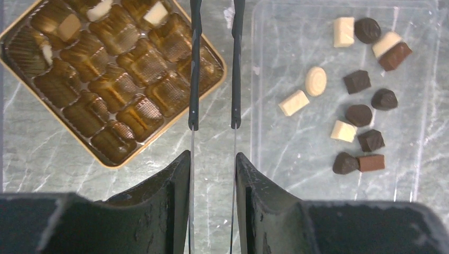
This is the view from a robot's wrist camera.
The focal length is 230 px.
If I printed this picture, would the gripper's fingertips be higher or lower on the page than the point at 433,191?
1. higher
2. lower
1
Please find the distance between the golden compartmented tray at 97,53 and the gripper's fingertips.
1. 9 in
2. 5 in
1
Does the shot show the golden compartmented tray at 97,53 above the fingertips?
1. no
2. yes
2
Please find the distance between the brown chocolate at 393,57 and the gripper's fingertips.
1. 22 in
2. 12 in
2
